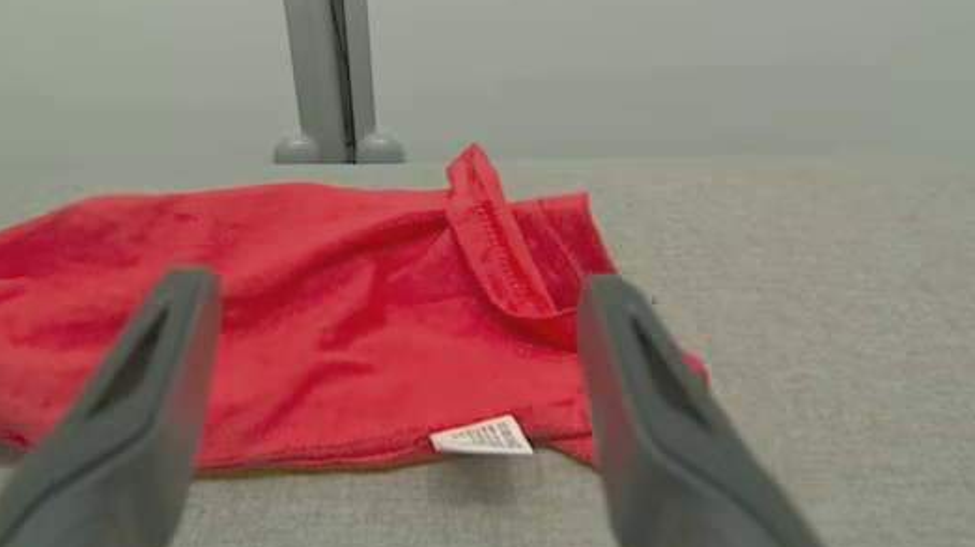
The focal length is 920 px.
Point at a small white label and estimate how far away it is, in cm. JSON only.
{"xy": [492, 439], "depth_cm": 26.4}
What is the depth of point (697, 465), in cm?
8.1
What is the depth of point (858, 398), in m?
0.294
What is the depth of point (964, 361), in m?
0.309
